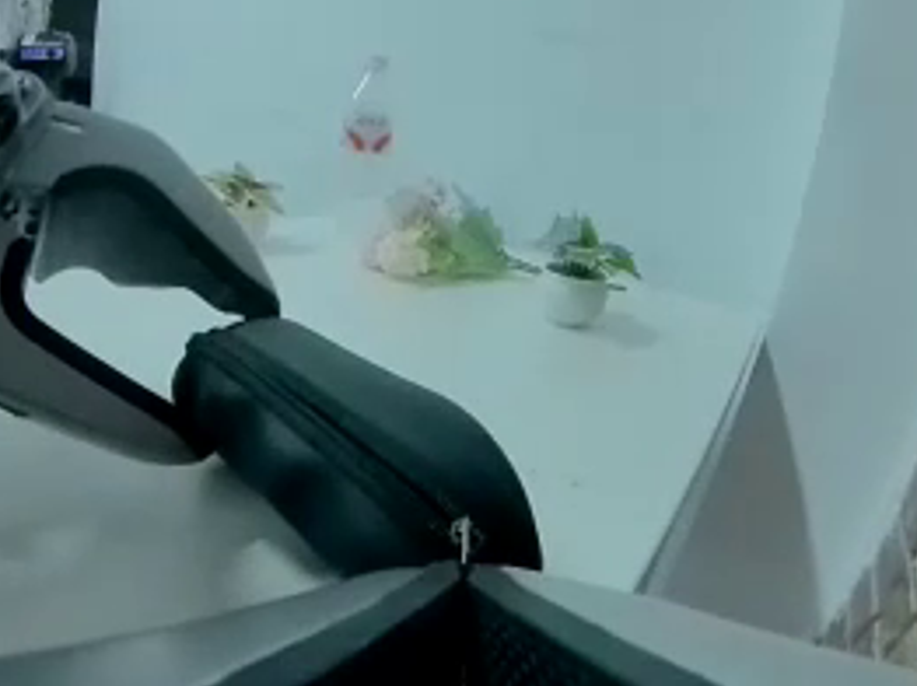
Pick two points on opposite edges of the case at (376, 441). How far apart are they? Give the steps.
Real size ~ 5.7 cm
Opposite edges: (292, 526), (429, 389)
Size in the image = sqrt((429 - 292)**2 + (526 - 389)**2) = 194 px
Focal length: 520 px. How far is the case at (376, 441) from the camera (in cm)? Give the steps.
Depth = focal length * real size / size in the image = 520 * 5.7 / 194 = 15.3 cm
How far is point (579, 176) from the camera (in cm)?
74.9
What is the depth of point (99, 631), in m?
0.13
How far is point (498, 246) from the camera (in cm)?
54.2
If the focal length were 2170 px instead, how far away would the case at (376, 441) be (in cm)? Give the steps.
Depth = focal length * real size / size in the image = 2170 * 5.7 / 194 = 63.8 cm
